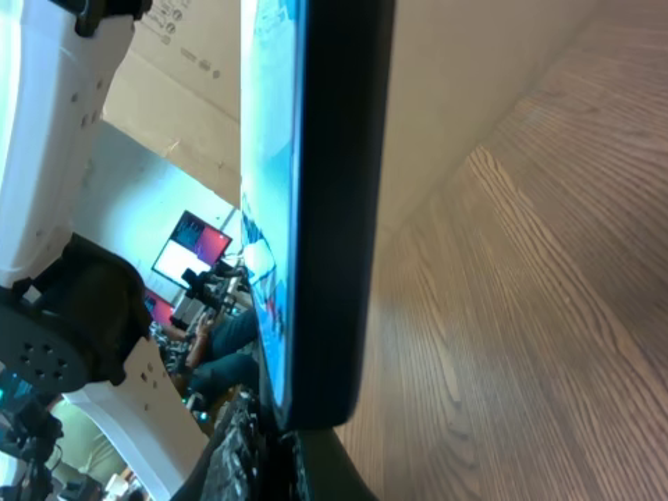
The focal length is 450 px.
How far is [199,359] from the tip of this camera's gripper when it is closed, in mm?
2287

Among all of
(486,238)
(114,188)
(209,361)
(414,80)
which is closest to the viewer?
(486,238)

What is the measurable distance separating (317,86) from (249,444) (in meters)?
0.05

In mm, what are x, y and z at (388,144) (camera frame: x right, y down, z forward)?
(96, -191, 823)

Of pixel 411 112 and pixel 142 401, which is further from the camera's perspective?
pixel 411 112

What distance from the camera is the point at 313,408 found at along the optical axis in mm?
61

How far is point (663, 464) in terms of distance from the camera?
0.29 metres

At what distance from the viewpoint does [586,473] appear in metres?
0.32

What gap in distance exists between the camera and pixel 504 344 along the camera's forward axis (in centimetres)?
46.2

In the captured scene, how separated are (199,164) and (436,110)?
1.452 ft

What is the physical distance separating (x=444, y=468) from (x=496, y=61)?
62.5 centimetres

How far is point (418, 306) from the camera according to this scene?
650 mm

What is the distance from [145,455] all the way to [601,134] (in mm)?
570

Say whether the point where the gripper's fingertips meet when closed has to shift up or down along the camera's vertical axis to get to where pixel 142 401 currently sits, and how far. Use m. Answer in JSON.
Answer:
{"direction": "down", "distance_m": 0.080}

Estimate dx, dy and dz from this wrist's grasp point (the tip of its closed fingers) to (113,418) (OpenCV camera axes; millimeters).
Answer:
(-154, 90, 225)

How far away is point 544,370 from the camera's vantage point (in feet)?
1.32

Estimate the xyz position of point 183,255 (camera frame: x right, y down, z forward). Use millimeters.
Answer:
(-962, 31, 2795)

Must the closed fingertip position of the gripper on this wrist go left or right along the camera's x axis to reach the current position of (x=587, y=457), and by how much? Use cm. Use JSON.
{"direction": "right", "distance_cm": 18.3}

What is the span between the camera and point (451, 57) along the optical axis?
75.6 cm

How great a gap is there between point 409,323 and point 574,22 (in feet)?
1.75

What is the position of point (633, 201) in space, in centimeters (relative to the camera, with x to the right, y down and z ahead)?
(26.9, -4.5, 43.4)

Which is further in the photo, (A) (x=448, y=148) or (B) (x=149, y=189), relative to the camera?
(B) (x=149, y=189)

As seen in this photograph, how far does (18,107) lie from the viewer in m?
0.21

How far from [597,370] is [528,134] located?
0.42m

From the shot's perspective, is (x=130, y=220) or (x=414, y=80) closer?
(x=414, y=80)

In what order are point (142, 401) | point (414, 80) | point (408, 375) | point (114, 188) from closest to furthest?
point (142, 401)
point (408, 375)
point (414, 80)
point (114, 188)

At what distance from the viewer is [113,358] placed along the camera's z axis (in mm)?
300
